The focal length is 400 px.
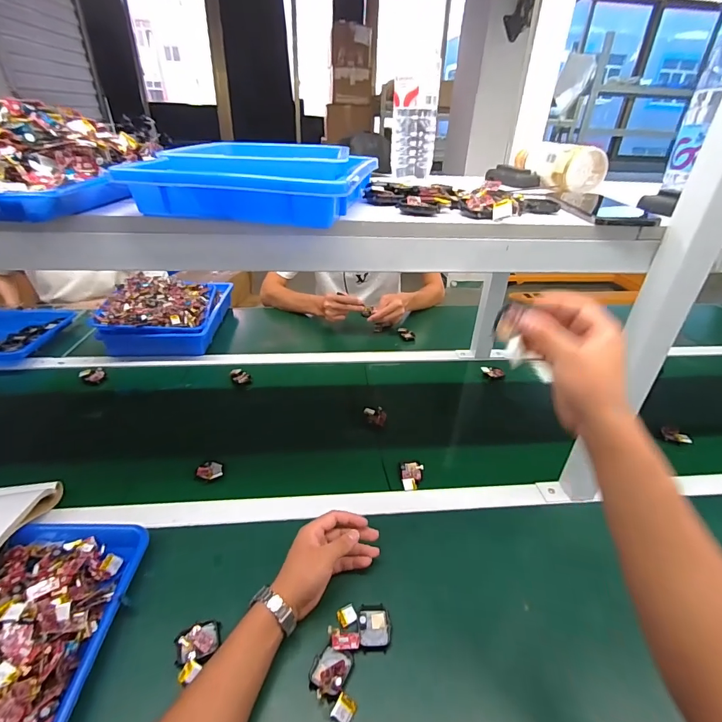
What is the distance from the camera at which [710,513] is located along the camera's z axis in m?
0.699

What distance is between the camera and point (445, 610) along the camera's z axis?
501mm

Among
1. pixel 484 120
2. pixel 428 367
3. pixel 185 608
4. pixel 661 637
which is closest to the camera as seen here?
pixel 661 637

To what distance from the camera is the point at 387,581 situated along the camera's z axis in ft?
1.628

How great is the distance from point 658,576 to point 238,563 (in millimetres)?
458

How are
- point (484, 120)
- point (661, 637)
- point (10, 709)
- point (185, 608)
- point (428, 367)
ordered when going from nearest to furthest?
point (661, 637), point (10, 709), point (185, 608), point (428, 367), point (484, 120)

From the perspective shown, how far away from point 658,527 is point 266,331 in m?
1.007

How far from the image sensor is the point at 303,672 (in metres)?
0.418

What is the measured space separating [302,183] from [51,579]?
0.510 meters

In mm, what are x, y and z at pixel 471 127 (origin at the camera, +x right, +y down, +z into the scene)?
(676, -1429, 2432)

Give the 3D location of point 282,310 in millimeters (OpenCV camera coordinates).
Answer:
(-235, -149, 1183)

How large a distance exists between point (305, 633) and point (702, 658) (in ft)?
1.180

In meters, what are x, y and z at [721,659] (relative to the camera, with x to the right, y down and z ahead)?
(0.251, 0.208, 0.277)

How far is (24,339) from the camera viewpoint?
913mm

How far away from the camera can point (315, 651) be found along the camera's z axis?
432 mm

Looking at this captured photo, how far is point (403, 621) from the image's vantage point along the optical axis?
1.537 feet

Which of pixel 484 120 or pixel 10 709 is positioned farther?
pixel 484 120

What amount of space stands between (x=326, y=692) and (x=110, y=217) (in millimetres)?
518

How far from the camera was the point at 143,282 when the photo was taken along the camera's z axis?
105.2 cm

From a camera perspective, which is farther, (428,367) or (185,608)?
(428,367)

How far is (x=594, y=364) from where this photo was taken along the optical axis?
34.6 centimetres

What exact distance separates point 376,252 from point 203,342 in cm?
63.1

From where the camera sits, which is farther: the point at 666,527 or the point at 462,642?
the point at 462,642
